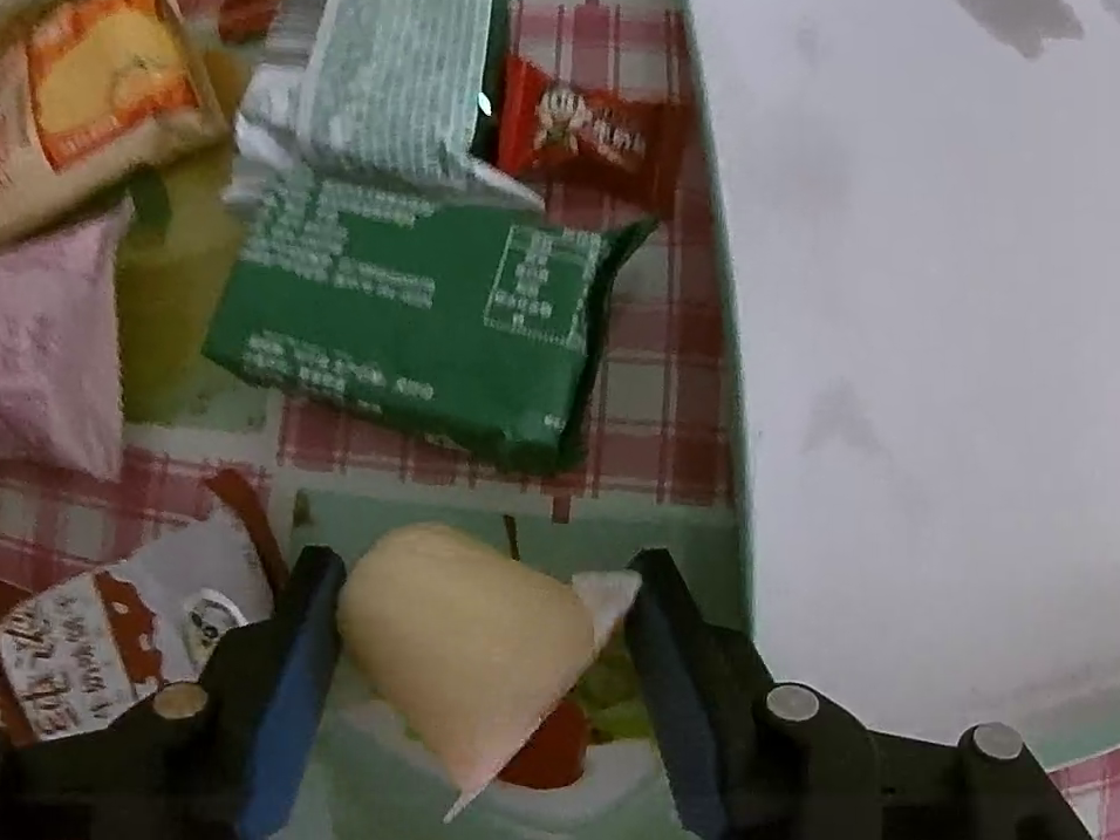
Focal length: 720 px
### Before I go further, how long is the dark green packet near (453, 323)?
7.0 centimetres

### How wide does the dark green packet near (453, 323) measure?
4.1 centimetres

### how far is it the small red packet near (565, 132) to the dark green packet near (453, 323)
4.8 centimetres

